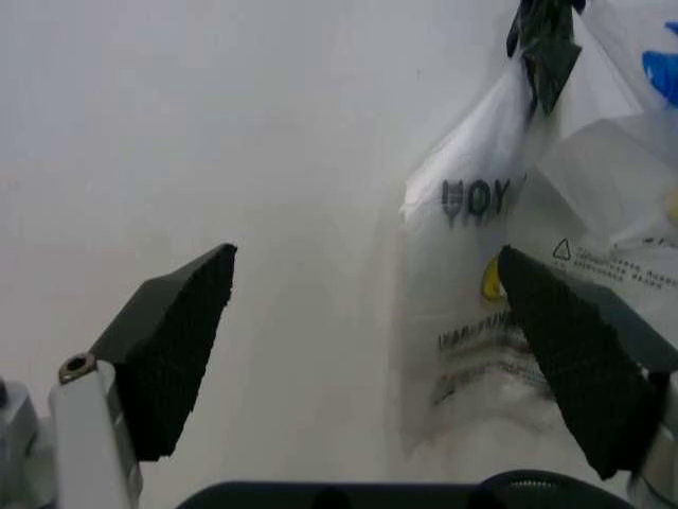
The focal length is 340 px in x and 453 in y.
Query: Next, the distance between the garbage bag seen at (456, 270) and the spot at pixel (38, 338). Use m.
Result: 0.564 m.
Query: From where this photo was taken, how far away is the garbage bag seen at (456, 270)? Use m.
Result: 0.437 m.
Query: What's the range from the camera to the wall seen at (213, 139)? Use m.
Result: 0.416 m.
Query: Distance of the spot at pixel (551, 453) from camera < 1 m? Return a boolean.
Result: True
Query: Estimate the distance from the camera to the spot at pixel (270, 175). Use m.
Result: 0.429 m.
